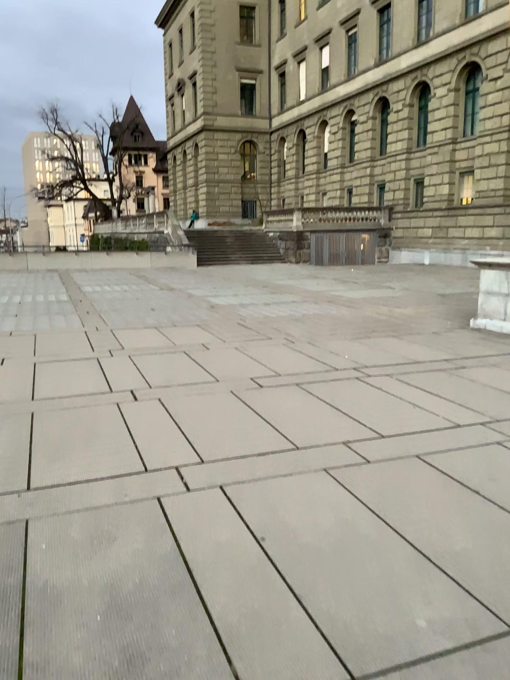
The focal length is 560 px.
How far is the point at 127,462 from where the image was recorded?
3.94 m

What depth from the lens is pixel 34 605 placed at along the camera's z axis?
2.44m

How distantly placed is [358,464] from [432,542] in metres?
1.04

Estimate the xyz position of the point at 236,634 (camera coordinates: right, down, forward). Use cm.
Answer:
(-7, 121, 225)

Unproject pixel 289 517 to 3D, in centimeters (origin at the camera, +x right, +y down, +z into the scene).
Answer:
(20, 105, 319)

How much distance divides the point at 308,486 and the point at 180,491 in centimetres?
81

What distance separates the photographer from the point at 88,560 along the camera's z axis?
2.76 m

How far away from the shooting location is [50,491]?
11.5 feet

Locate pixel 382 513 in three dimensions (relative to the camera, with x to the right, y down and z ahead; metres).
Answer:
(0.74, 1.04, 3.25)

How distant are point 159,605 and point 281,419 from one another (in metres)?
2.65

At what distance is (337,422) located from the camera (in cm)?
491

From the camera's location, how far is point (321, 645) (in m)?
2.19

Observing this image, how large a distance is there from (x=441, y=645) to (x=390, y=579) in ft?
1.45

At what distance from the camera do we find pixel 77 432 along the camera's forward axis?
453 cm

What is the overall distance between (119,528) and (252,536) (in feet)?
2.38

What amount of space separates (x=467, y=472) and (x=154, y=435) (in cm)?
234

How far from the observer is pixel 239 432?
15.1 ft

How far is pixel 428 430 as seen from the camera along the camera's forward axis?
4668mm
